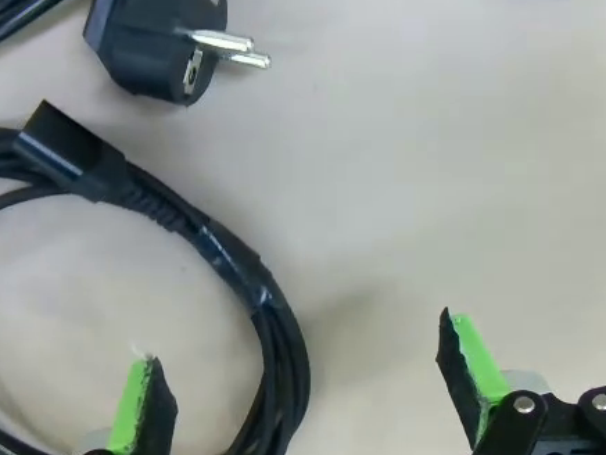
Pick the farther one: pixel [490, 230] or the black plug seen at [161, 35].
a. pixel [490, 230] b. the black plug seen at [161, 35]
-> a.
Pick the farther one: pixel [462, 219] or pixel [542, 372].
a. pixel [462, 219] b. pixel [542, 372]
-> b.
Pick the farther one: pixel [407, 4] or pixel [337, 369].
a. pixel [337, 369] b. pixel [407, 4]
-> a.
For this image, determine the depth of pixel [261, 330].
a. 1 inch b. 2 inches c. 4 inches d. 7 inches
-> d.
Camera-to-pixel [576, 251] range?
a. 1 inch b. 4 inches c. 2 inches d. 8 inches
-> d.
